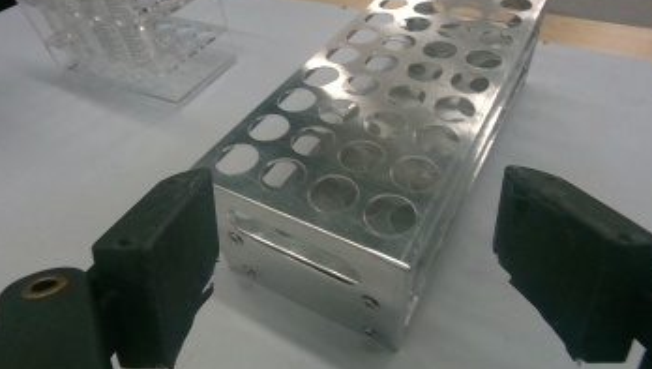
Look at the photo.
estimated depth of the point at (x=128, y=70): 13.5 inches
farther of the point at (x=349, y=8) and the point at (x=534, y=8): the point at (x=349, y=8)
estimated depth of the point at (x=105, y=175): 11.4 inches
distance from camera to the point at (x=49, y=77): 15.4 inches
